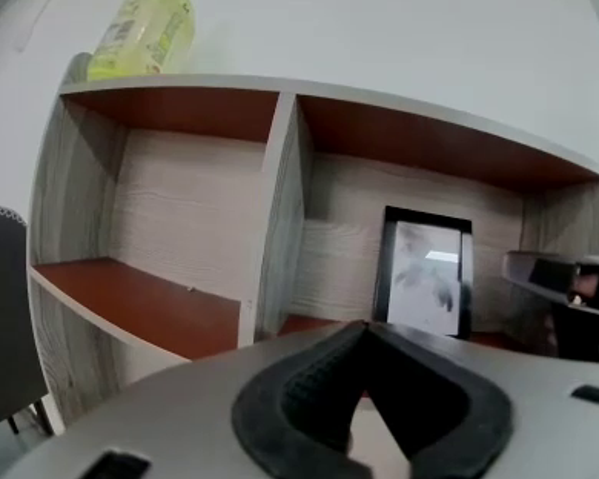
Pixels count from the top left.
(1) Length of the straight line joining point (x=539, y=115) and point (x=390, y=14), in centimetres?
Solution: 28.8 centimeters
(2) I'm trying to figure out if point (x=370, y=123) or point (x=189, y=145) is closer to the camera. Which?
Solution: point (x=370, y=123)
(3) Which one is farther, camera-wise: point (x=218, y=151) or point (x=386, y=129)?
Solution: point (x=218, y=151)
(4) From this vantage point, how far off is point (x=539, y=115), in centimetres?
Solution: 19.9 centimeters
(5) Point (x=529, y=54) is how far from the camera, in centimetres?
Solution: 18.8 centimeters
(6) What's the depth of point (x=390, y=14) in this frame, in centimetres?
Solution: 23.5 centimeters
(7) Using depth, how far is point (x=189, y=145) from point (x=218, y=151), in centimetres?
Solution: 4.8 centimeters
